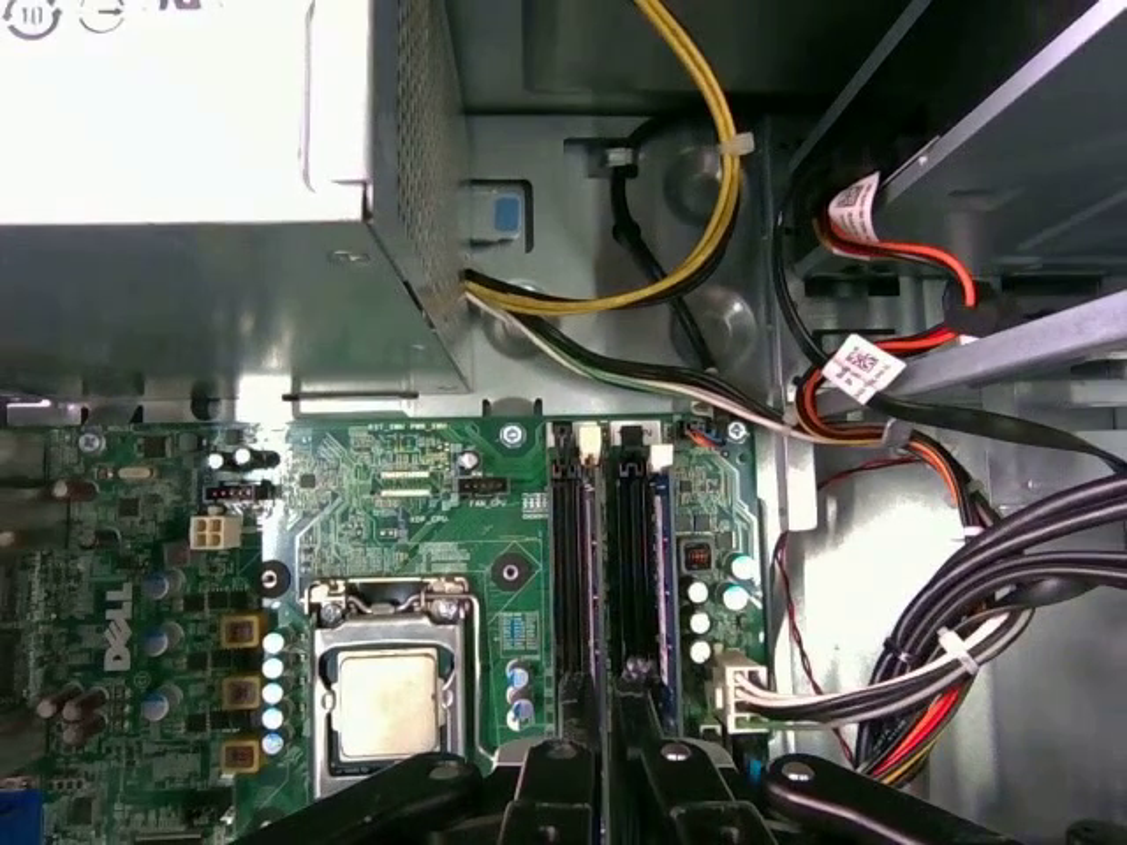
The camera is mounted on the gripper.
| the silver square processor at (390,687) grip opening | 31mm. |
